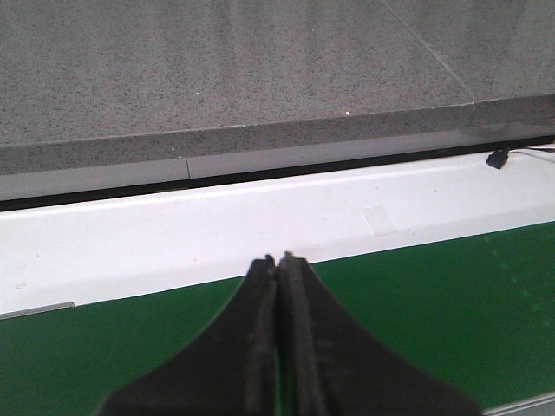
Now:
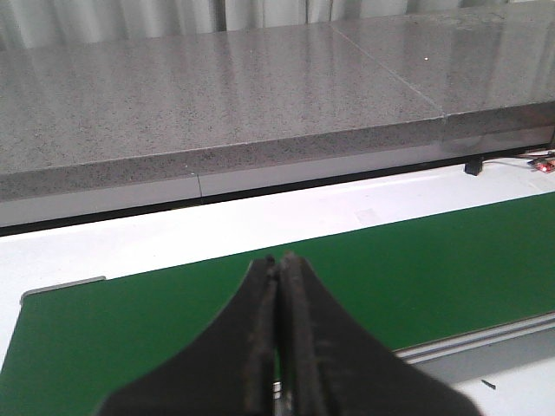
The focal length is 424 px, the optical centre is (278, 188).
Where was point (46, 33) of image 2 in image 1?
out of view
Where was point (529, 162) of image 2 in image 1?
out of view
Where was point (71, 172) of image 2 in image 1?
[35, 152]
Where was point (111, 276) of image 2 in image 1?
[84, 278]
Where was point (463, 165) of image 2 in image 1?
[486, 155]
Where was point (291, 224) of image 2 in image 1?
[291, 220]
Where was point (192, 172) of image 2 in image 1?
[179, 156]
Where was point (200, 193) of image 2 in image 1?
[188, 175]
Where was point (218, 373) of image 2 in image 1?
on the gripper
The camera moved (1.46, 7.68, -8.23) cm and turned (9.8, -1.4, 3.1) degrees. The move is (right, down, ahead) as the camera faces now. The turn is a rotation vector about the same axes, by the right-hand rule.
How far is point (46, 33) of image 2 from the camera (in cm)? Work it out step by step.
Same point in image 1: out of view, so can't triangulate
Estimated depth ≈ 105.5 cm
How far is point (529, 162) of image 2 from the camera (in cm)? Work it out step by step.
Same point in image 1: out of view, so can't triangulate
Estimated depth ≈ 68.7 cm
